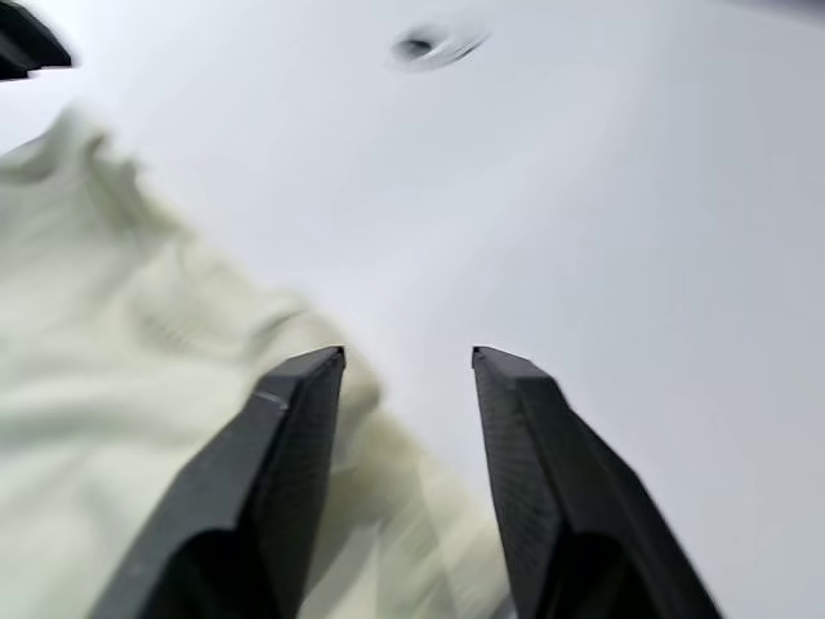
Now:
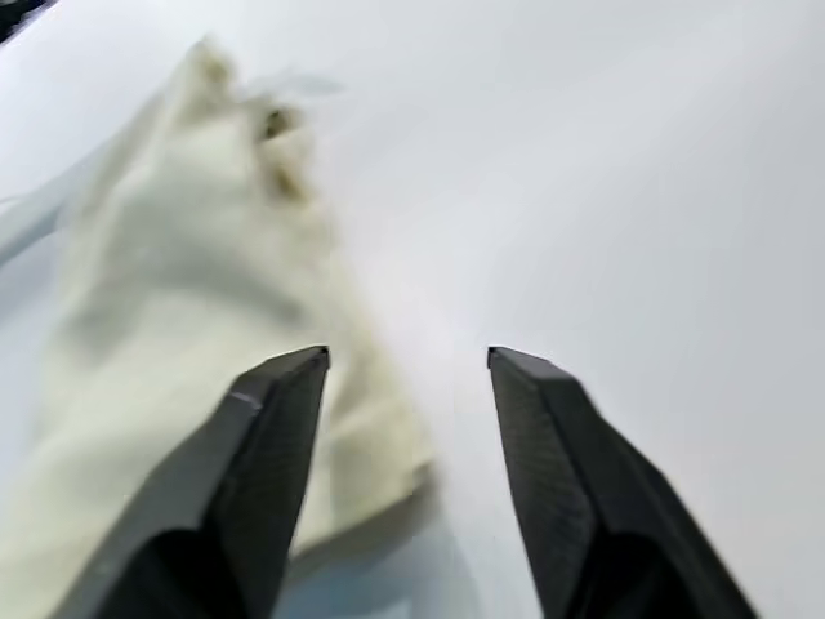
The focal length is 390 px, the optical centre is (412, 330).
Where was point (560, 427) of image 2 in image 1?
on the gripper
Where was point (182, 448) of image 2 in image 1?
on the gripper
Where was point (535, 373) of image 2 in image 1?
on the gripper
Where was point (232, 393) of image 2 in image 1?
on the gripper
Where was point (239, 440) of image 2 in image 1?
on the gripper
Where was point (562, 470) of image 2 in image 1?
on the gripper
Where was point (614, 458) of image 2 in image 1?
on the gripper
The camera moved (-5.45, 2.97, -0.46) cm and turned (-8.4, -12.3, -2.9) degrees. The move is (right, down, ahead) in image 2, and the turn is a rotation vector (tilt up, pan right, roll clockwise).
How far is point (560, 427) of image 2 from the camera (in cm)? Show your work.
Same point in image 1: it moves with the camera, so can't triangulate
Depth by eye ~ 6.3 cm
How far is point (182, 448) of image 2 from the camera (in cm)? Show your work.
Same point in image 1: it moves with the camera, so can't triangulate
Depth by eye ~ 6.1 cm
